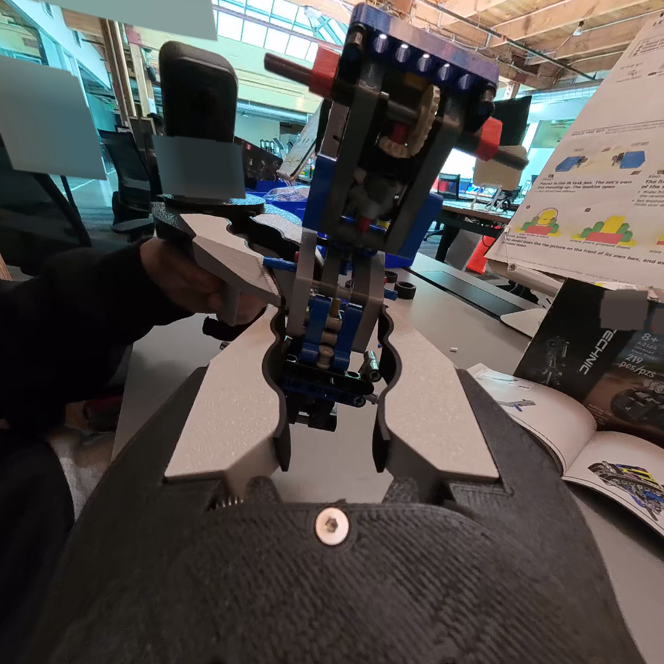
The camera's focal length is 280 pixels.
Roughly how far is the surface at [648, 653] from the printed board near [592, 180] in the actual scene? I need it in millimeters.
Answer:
524mm
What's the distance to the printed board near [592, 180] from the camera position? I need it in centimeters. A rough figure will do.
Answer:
41cm
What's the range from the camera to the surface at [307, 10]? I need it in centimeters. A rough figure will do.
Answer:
418cm
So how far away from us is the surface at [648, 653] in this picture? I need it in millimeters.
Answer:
155mm
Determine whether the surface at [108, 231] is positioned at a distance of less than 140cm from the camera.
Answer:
nope
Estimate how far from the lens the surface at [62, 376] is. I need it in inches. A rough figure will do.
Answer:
10in
